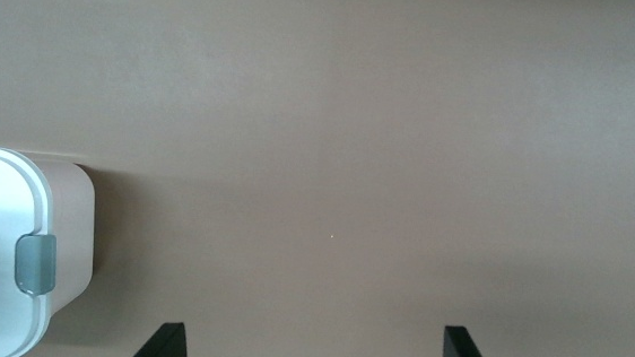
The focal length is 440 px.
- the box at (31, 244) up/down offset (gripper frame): Down 0.04 m
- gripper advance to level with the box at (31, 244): 0.29 m
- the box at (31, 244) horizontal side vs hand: Left
